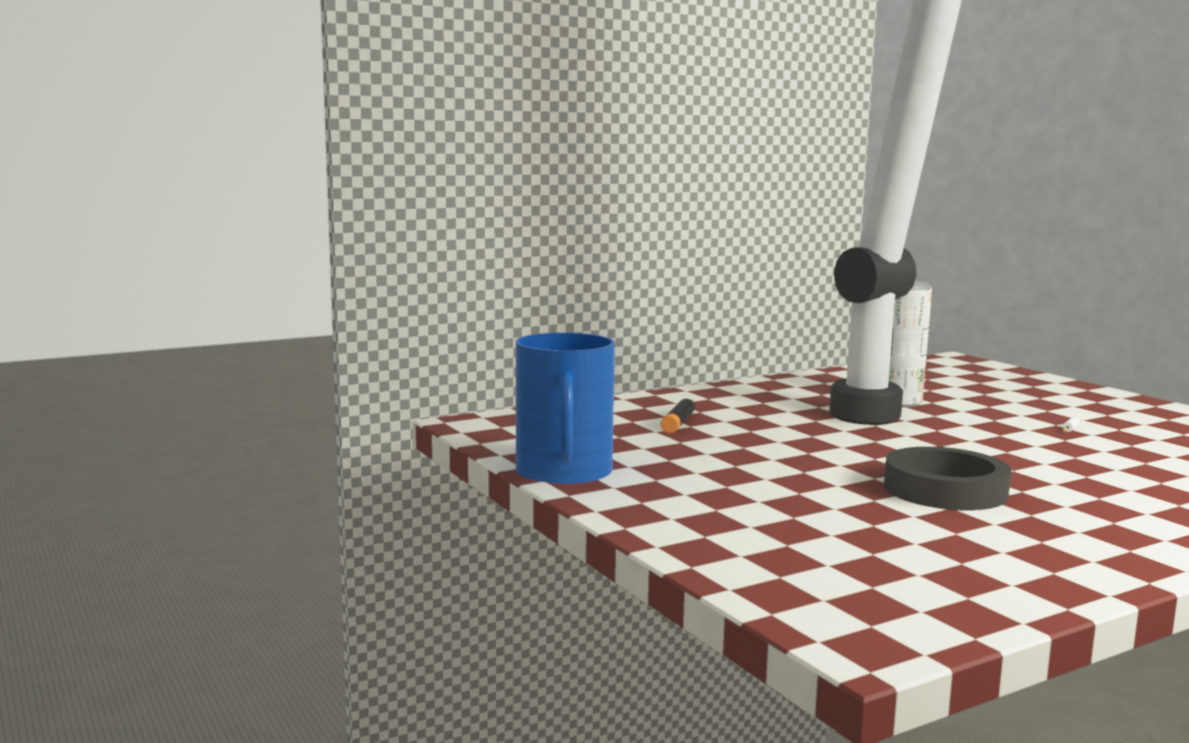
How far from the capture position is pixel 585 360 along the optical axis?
91.2cm

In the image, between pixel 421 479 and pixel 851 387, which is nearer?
pixel 851 387

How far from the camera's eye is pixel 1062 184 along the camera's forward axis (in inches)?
175.57

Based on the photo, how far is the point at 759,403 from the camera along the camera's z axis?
3.981ft

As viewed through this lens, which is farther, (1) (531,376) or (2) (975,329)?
(2) (975,329)

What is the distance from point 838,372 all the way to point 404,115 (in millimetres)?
607

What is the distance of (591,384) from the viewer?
0.92m

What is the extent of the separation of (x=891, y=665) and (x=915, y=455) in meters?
0.36

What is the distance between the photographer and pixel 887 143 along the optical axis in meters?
1.07

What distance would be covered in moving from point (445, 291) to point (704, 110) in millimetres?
435

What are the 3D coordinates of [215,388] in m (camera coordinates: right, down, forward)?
(-1.472, 0.067, 4.289)

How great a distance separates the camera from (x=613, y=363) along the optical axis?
94.2cm

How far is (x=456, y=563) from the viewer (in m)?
1.41

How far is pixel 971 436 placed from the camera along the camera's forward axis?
109.4 centimetres

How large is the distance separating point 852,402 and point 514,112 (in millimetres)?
538

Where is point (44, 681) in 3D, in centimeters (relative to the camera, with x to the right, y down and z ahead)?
(-101.8, 57.3, 204.4)

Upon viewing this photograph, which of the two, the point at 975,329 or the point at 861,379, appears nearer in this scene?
the point at 861,379
